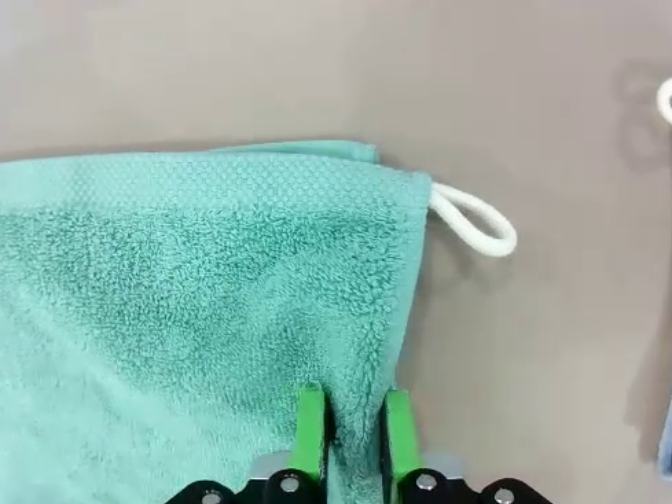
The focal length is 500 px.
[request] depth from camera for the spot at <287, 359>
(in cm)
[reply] I'd say 14.5 centimetres.
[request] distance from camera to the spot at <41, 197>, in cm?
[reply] The depth is 14.6 centimetres.
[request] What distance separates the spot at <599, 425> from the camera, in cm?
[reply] The depth is 17.8 centimetres.
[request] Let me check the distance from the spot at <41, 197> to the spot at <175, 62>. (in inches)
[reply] It comes to 2.6 inches.
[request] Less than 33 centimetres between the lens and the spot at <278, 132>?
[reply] Yes.
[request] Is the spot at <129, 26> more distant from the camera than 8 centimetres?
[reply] Yes.
